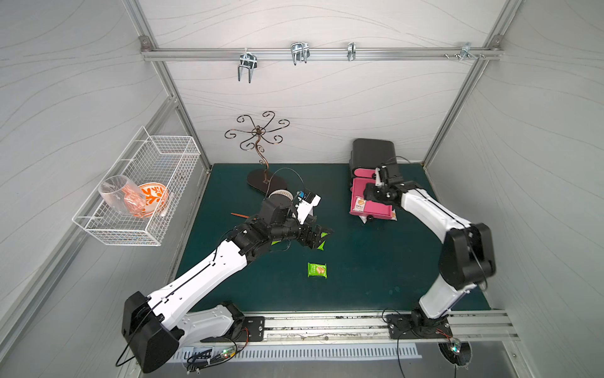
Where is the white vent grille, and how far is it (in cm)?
(410, 349), 72.0 cm
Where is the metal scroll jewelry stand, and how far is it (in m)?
(265, 180), 1.140 m
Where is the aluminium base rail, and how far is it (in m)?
(327, 331), 0.753 m
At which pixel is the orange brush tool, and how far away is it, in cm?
(249, 217), 57.7 cm
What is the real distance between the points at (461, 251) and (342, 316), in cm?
48.3
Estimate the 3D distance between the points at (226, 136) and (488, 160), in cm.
99.3
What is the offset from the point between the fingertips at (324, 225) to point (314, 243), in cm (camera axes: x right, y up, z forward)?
-3.4, -3.0, -9.1
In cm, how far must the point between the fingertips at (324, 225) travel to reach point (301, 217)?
10.7
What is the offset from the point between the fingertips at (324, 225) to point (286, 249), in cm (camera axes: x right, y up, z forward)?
-11.2, -5.7, -5.9
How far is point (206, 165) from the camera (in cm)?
124.4
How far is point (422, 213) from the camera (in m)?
0.59
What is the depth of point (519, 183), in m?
0.74
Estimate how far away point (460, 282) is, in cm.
47.6
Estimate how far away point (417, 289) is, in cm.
83.3
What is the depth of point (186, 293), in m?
0.43
